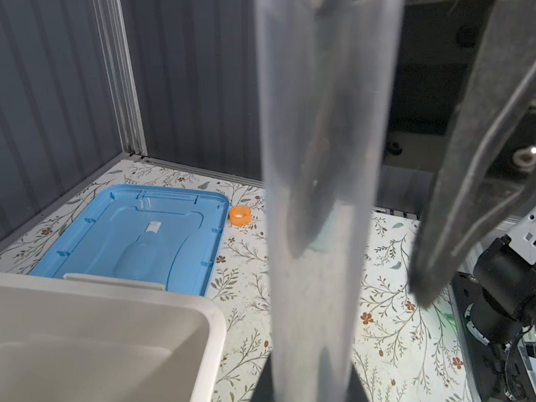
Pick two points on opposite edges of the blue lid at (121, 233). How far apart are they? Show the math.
Actual size ~ 24.9 cm
Opposite edges: (68, 227), (218, 245)
Apparent size = sqrt((218 - 68)**2 + (245 - 227)**2) = 151 px
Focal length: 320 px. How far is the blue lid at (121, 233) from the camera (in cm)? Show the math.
Distance = focal length * actual size / apparent size = 320 * 24.9 / 151 = 52.8 cm
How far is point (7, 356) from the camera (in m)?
0.291
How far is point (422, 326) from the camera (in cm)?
47.6
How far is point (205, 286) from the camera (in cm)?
48.5
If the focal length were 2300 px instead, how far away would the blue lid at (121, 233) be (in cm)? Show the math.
Distance = focal length * actual size / apparent size = 2300 * 24.9 / 151 = 379.3 cm
